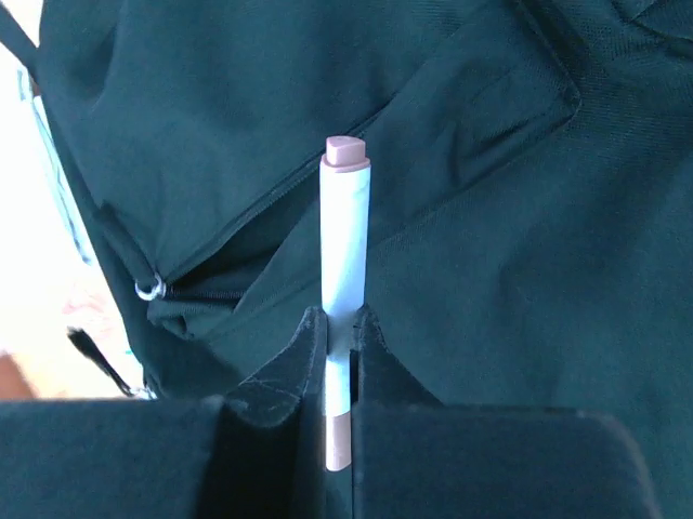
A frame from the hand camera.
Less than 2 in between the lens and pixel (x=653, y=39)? no
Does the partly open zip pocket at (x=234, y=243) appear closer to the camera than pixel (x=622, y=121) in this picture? no
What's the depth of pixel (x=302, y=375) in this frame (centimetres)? 8.9 cm
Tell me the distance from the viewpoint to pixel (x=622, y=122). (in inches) 5.7 in
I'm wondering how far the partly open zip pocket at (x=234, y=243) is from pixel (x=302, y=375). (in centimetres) 14.9 cm
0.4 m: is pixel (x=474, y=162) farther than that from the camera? no
